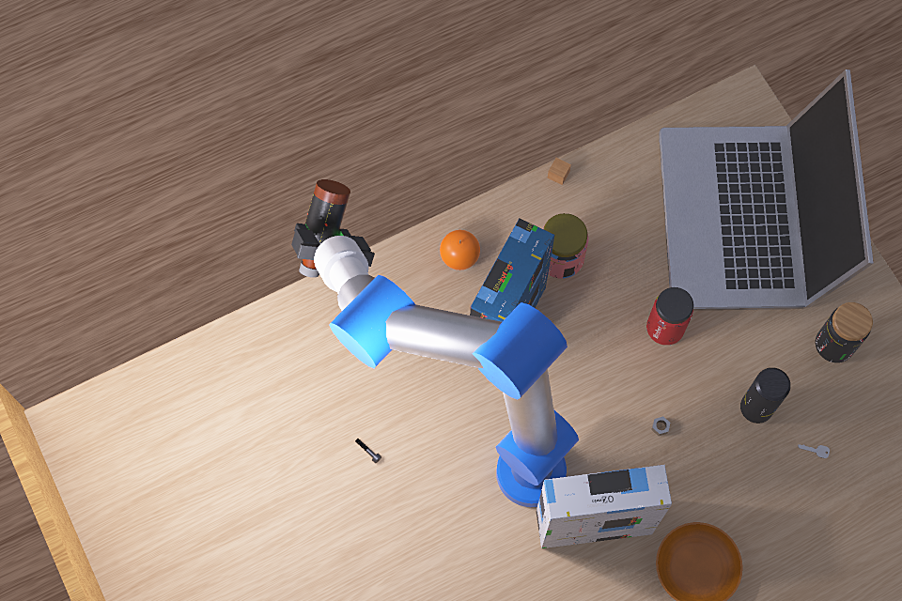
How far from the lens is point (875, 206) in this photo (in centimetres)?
318.5

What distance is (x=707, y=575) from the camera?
225.6 centimetres

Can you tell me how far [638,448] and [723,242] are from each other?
1.238 ft

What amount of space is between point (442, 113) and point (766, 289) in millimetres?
1082

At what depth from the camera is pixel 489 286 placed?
85.73 inches

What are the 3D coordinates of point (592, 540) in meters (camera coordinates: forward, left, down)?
(2.263, -0.216, 0.367)

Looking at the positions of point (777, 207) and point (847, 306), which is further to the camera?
point (777, 207)

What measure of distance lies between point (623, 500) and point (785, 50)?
1582 mm

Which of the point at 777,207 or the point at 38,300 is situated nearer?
the point at 777,207

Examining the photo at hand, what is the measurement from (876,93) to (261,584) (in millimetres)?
1832

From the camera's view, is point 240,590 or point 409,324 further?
point 240,590

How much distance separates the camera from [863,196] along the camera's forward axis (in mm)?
2254

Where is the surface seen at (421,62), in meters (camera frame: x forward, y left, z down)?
(3.305, 0.066, -0.532)

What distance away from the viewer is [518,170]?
321.4cm

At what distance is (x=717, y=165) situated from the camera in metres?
2.482

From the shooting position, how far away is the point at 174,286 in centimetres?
312.2

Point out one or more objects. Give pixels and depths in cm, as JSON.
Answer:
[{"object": "box", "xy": [516, 273], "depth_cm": 218.5}, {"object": "can", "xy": [765, 394], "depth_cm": 221.9}]

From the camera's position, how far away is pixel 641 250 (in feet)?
8.017
